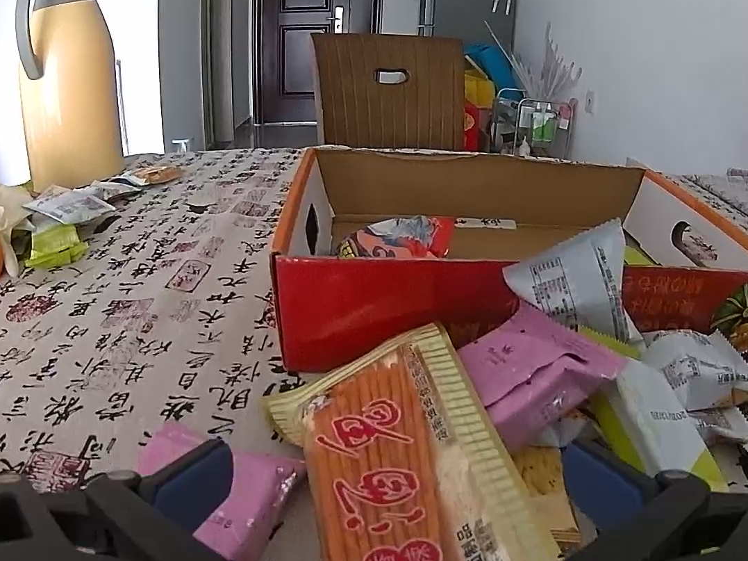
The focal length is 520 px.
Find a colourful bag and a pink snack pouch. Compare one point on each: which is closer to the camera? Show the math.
Colourful bag: pixel (403, 238), depth ≈ 34.7 cm
Pink snack pouch: pixel (243, 502), depth ≈ 17.8 cm
Comparison: 17.8 < 34.7
Closer: pink snack pouch
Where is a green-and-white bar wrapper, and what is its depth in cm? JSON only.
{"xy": [653, 429], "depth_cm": 19.1}
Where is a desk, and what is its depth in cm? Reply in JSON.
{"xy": [62, 366], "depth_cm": 26.4}
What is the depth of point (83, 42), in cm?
48.5
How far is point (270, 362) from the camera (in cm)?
28.3
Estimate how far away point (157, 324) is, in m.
0.309
